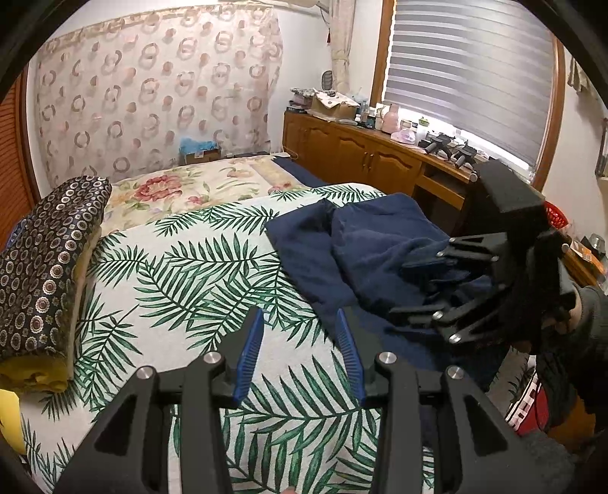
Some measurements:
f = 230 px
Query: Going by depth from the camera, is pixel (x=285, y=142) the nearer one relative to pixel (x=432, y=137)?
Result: No.
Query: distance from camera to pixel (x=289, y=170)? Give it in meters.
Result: 1.30 m.
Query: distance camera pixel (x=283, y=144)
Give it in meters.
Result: 2.22 m.
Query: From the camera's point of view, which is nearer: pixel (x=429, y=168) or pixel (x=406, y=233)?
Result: Pixel (x=406, y=233).
